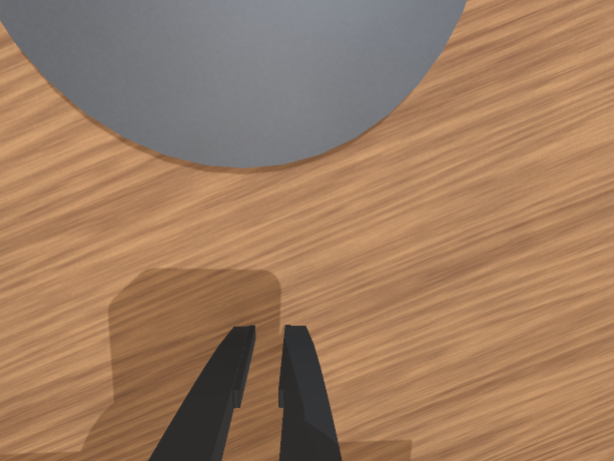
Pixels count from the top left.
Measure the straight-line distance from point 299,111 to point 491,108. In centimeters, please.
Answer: 4.7cm
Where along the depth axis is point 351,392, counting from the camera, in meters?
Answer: 0.120m
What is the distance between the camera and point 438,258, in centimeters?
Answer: 10.9cm
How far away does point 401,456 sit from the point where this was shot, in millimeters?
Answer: 129mm
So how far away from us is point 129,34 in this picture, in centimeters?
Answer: 8.2cm
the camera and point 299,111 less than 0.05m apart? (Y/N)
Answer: N
